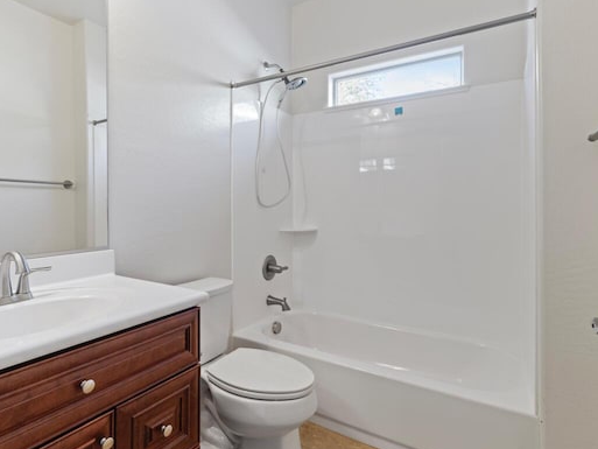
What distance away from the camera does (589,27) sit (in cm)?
116

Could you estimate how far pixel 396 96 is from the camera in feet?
7.67

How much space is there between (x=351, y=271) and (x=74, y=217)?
179 centimetres

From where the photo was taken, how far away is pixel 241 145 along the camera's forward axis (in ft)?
6.90

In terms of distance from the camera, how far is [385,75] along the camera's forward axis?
7.96 ft

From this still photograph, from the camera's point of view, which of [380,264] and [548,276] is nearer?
[548,276]

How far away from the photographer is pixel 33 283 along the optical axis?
3.53 feet

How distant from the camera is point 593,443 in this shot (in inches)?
47.3

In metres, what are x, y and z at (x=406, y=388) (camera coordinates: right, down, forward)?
(0.48, 0.74, 1.59)

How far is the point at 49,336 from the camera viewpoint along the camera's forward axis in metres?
0.66

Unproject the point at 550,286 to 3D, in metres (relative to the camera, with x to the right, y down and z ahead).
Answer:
(0.86, 0.21, 1.25)

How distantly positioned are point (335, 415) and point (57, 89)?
75.3 inches

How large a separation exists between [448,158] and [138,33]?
1835mm

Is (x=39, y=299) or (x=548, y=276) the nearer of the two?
(x=39, y=299)

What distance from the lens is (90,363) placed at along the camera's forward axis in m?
0.74

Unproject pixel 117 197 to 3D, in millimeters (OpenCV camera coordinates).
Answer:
(-759, -113, 1374)

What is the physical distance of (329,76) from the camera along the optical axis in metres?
2.54

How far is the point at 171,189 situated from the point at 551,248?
1558mm

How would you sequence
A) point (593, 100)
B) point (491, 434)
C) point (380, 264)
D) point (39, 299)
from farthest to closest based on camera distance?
point (380, 264), point (491, 434), point (593, 100), point (39, 299)

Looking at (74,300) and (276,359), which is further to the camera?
(276,359)

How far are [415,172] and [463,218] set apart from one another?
1.33 feet

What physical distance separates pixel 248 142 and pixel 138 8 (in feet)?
3.04

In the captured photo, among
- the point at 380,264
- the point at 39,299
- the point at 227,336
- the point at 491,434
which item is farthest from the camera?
the point at 380,264
